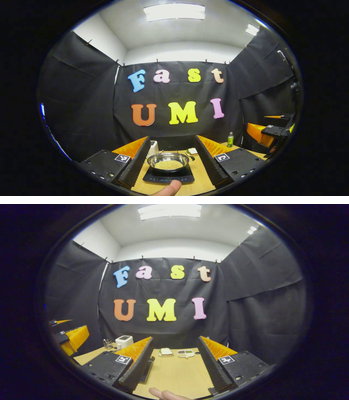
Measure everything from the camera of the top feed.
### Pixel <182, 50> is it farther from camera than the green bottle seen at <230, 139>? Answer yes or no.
yes

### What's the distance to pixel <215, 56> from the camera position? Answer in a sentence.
It's about 171 centimetres away.

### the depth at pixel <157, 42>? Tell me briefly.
Roughly 200 centimetres from the viewpoint.

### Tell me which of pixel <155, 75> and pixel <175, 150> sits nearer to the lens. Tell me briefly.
Should be pixel <175, 150>.

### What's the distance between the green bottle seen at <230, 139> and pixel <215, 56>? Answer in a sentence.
It's about 202 centimetres.

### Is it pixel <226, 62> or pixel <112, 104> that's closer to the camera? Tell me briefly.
Pixel <112, 104>.

